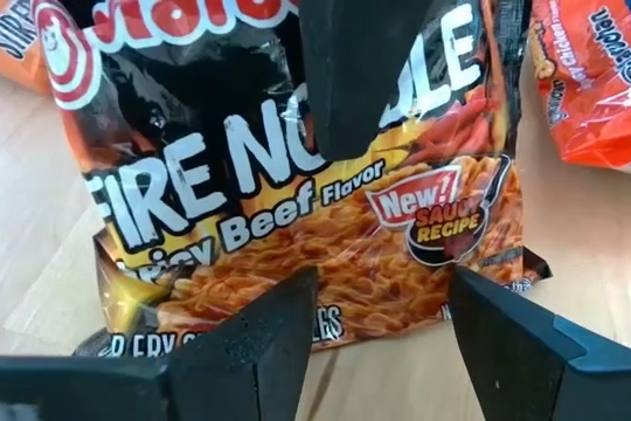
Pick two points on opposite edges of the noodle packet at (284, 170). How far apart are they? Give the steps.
Actual span ≈ 10.0 cm
Edge pixels: (86, 178), (513, 161)
Span in pixels = sqrt((513 - 86)^2 + (178 - 161)^2) = 427 px
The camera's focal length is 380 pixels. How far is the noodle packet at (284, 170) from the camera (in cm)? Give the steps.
Depth = focal length * actual span / span in pixels = 380 * 10.0 / 427 = 8.9 cm
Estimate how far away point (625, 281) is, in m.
0.127
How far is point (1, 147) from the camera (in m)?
0.143
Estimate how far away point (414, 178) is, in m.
0.091
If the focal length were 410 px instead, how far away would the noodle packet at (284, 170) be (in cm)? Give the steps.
Depth = focal length * actual span / span in pixels = 410 * 10.0 / 427 = 9.6 cm
